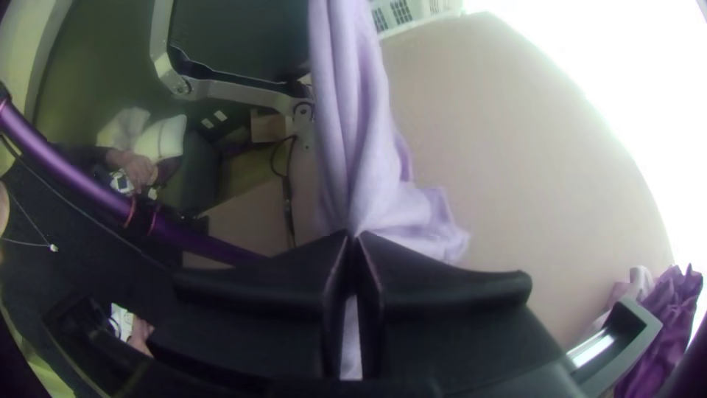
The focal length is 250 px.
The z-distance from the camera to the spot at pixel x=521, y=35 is 54.9 centimetres.
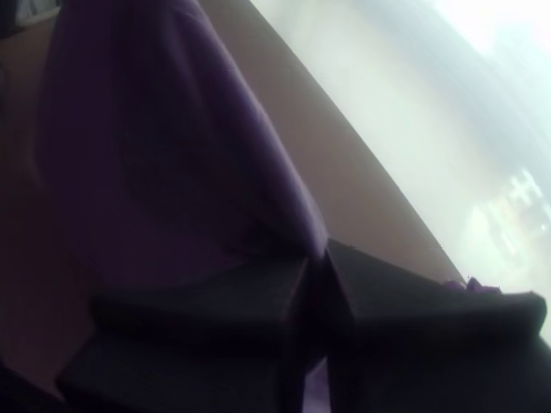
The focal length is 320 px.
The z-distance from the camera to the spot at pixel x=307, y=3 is 73.8 centimetres.
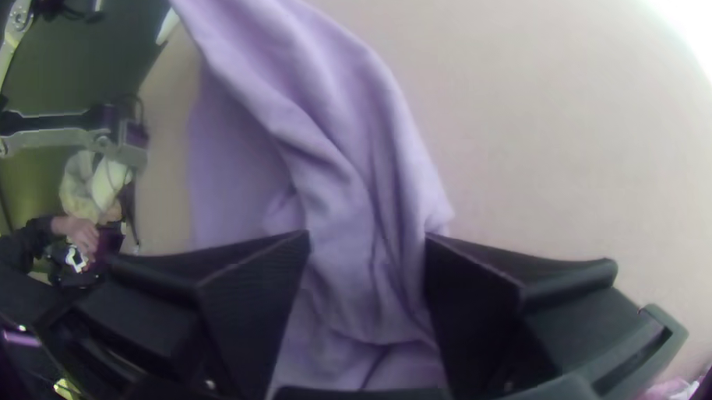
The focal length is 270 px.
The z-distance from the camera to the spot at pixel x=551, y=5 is 11.4 centimetres.
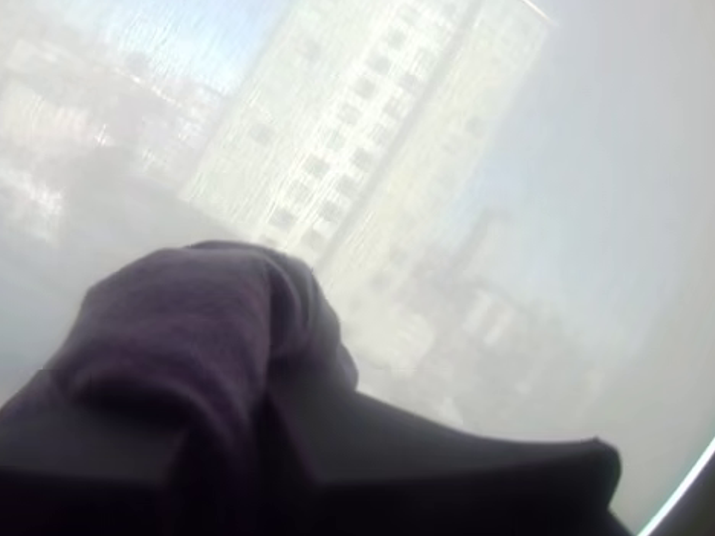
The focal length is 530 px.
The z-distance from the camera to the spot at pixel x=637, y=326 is 56.3 centimetres.
